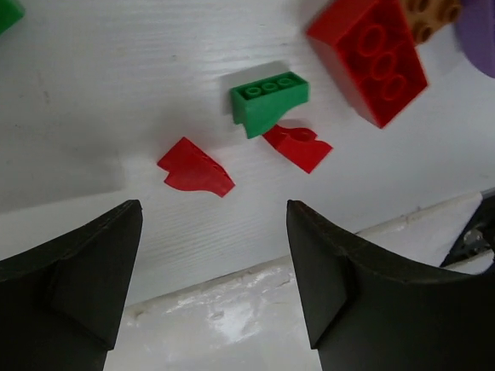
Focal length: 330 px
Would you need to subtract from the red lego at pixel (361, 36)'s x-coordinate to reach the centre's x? Yes.
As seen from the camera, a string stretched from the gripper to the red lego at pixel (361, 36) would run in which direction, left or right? Right.
